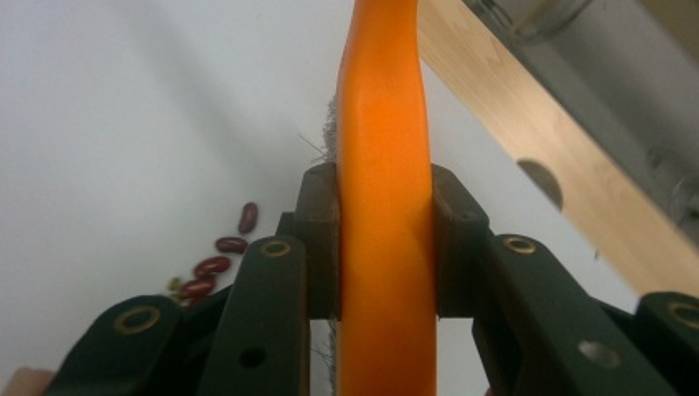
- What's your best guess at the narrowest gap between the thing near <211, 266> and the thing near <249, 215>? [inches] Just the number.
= 0.5
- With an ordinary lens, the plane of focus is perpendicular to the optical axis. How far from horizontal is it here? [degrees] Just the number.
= 26
